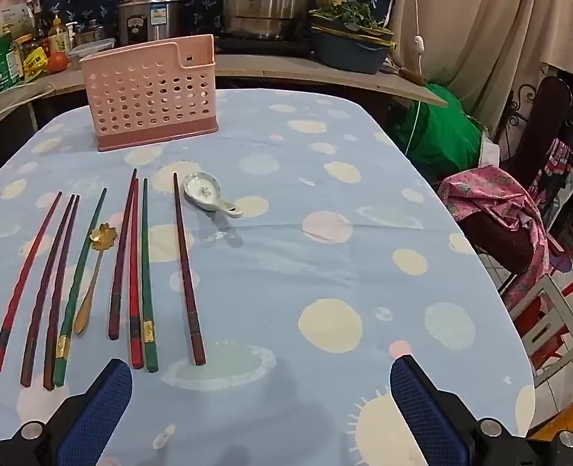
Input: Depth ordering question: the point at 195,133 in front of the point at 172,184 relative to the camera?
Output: no
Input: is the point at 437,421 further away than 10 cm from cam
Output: no
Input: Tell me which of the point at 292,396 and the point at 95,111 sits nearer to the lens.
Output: point at 292,396
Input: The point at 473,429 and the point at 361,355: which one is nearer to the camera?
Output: point at 473,429
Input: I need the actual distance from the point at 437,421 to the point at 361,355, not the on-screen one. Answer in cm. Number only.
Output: 14
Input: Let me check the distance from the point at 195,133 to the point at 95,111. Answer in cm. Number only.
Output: 16
